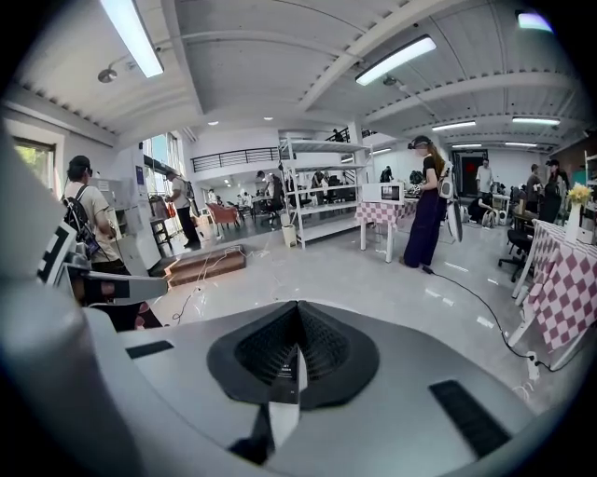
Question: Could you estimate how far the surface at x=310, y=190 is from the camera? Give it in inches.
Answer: About 90.3 in from the camera.

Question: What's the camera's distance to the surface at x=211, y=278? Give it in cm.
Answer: Approximately 184.2 cm.

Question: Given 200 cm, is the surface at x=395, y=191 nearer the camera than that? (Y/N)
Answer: Y

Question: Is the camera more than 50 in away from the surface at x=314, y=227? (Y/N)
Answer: Y

